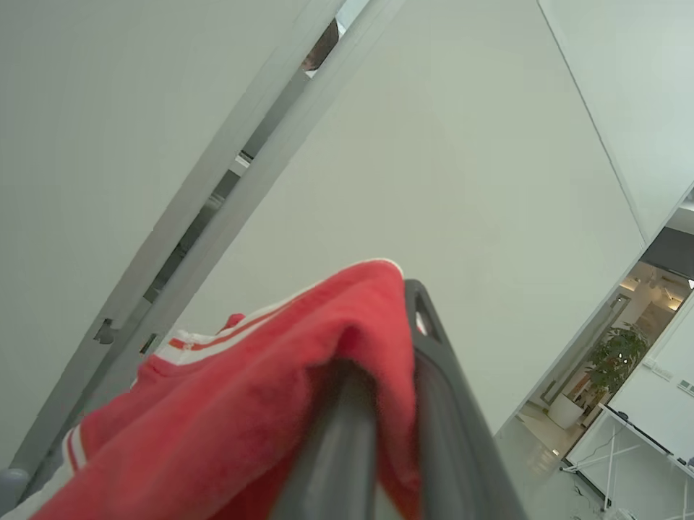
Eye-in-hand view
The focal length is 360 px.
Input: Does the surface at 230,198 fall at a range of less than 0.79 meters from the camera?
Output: Yes
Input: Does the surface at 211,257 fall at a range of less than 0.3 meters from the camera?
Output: No
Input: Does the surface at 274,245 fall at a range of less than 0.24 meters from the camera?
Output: No
